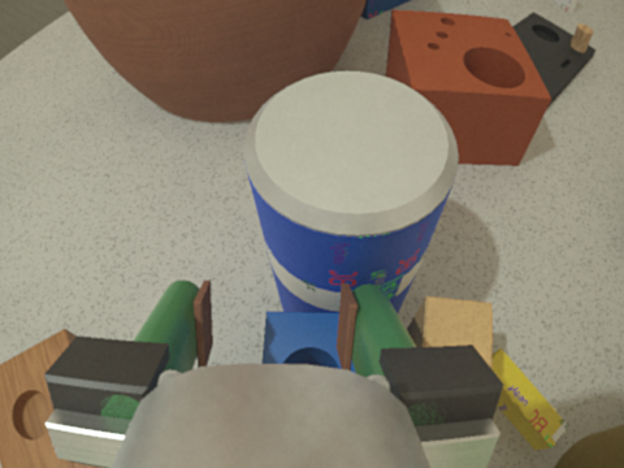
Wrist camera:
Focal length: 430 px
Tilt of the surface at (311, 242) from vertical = 0 degrees
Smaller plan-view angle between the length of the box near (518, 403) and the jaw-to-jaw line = 54 degrees
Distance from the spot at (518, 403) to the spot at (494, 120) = 0.158 m
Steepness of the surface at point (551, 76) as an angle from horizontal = 0 degrees
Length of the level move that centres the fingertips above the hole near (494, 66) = 0.197 m
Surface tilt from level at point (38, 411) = 0 degrees
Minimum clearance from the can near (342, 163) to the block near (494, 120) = 0.063 m
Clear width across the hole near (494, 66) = 0.040 m
